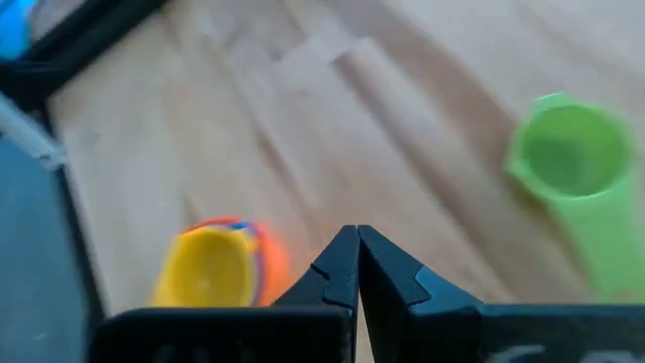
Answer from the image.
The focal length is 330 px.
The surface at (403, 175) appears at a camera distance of 11 inches.
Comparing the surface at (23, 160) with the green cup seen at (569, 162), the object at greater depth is the surface at (23, 160).
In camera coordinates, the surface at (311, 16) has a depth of 13 inches.
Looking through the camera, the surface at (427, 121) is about 11 inches away.
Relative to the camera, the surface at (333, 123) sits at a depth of 12 inches.
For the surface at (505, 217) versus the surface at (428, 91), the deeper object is the surface at (428, 91).
